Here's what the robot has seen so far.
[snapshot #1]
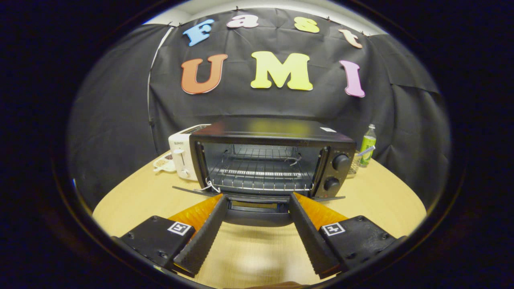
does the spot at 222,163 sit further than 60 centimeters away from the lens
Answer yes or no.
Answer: No
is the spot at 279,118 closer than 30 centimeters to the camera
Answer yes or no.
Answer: No
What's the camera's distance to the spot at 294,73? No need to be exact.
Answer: Maybe 59 centimeters.
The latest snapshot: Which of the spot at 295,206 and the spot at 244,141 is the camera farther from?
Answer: My answer is the spot at 244,141.
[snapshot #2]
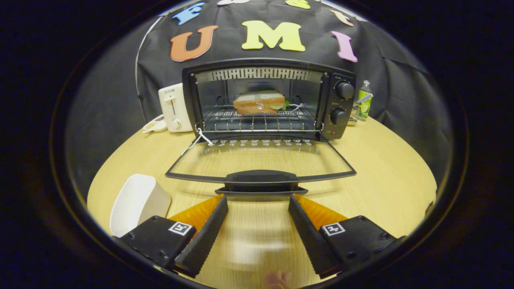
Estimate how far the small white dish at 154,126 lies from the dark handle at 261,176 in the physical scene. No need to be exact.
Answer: That's roughly 45 centimeters.
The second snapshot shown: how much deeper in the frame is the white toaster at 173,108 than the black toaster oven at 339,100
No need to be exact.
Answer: Approximately 7 centimeters.
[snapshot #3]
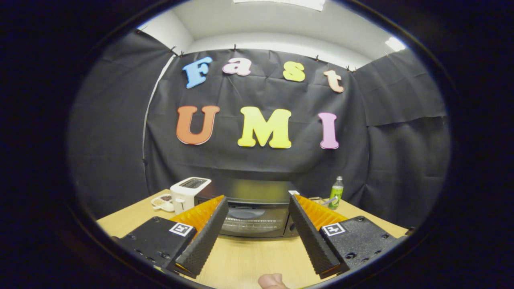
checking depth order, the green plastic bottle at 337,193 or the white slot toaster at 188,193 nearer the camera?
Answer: The white slot toaster is closer.
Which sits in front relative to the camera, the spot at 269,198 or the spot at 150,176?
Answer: Should be the spot at 269,198.
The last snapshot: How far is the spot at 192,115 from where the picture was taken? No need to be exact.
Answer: The spot at 192,115 sits about 78 centimeters away.
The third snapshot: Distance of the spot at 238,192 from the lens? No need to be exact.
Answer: Maybe 36 centimeters.
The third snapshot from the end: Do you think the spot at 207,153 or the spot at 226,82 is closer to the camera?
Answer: That's the spot at 207,153.
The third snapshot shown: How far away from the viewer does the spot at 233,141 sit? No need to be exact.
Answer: I'd say 80 centimeters.
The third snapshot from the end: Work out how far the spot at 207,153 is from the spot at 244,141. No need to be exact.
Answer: Somewhere around 10 centimeters.
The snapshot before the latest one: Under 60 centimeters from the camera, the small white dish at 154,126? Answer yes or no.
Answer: Yes
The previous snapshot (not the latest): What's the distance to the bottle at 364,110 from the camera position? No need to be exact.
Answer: It's roughly 37 centimeters from the lens.
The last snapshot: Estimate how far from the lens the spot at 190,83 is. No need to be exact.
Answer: It's 81 centimeters away.
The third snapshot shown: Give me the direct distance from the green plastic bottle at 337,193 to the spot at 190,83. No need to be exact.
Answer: ~128 centimeters
